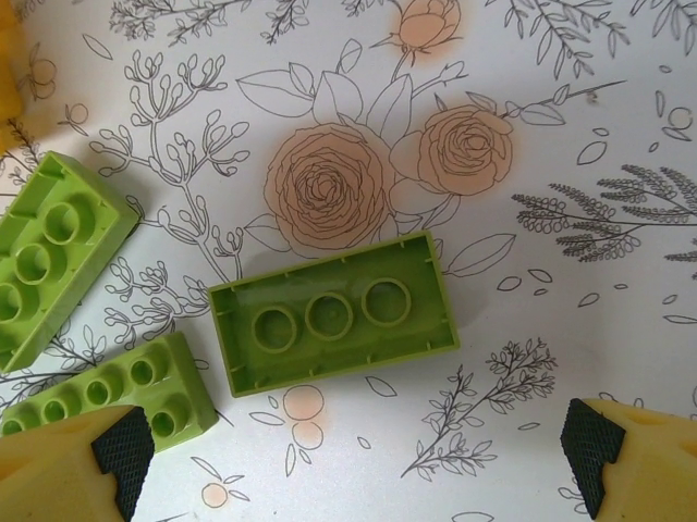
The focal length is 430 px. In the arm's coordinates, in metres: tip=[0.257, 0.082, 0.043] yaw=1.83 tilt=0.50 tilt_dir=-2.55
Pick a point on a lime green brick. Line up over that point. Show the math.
Lime green brick: at (69, 222)
Spot straight below the gripper: (374, 385)
Offset right in the picture ≈ -0.094 m
Offset up in the picture ≈ 0.050 m
Picture right, in the arm's axes = (cos(yaw), sin(yaw)) = (cos(1.83), sin(1.83)) = (-0.256, 0.967)
Picture up, in the arm's axes = (-sin(yaw), cos(yaw)) = (-0.967, -0.256)
Move = offset right · picture right + offset up · picture up = -0.094 · (-0.256, 0.967) + 0.050 · (-0.967, -0.256) = (-0.024, -0.104) m
New position = tip + move = (0.257, 0.082) + (-0.024, -0.104) = (0.233, -0.022) m
Length of the move = √((-0.024)² + (-0.104)²) = 0.107 m
Lined up already (within 0.02 m)? 0.107 ≥ 0.02, so no
